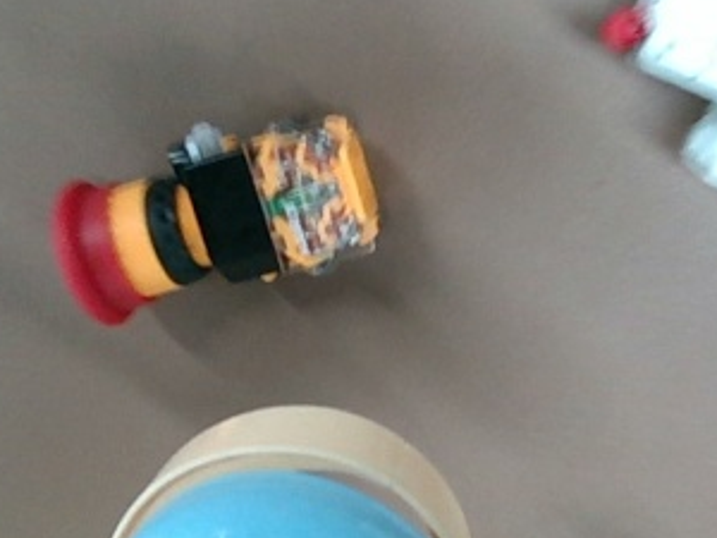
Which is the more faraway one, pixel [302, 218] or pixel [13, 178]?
pixel [13, 178]
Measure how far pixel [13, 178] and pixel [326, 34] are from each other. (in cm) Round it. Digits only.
10
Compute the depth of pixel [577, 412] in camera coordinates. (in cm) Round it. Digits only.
25
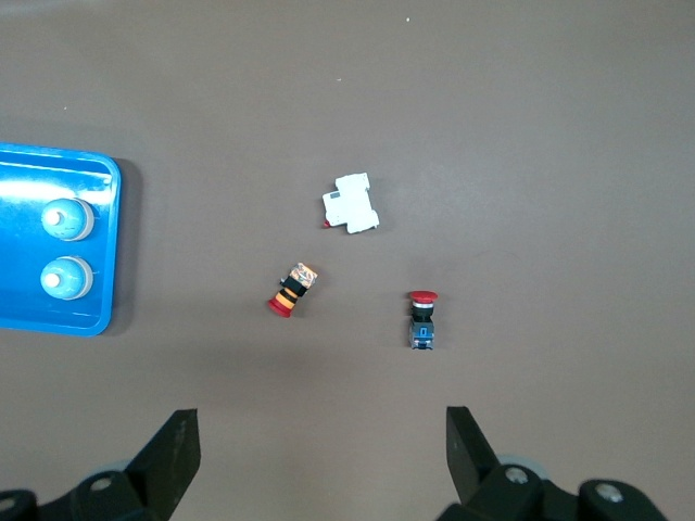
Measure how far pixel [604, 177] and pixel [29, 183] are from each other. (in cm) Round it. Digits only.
84
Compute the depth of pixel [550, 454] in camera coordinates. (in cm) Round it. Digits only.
62
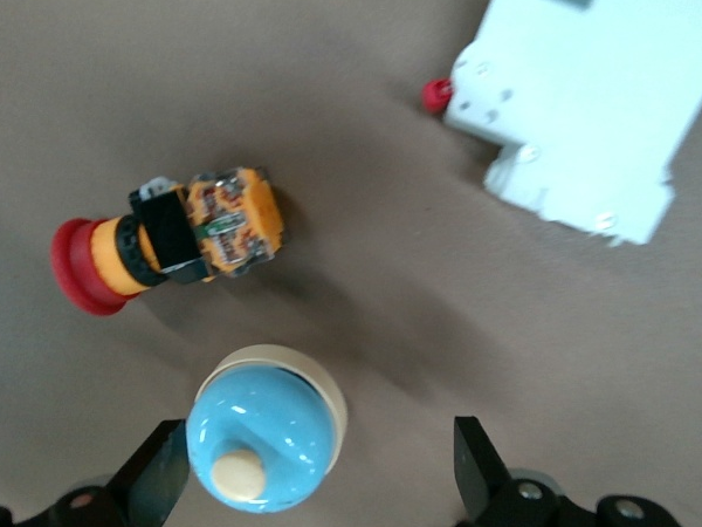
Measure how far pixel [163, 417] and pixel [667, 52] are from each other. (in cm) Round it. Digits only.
23
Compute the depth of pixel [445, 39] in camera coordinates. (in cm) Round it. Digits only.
15
